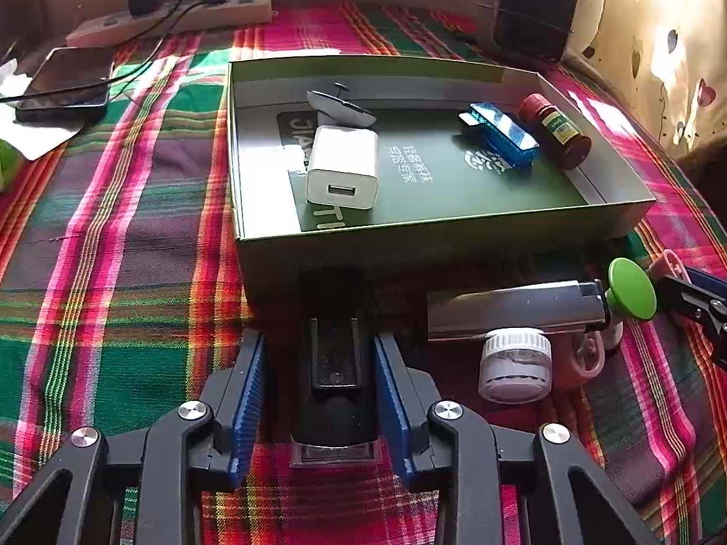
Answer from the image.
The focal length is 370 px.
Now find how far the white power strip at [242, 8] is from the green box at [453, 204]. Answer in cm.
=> Somewhere around 33.4 cm.
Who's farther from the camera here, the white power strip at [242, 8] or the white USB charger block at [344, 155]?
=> The white power strip, I'd say.
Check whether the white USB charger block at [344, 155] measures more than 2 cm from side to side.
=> Yes
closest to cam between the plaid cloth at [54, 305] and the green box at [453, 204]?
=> The plaid cloth is the nearer one.
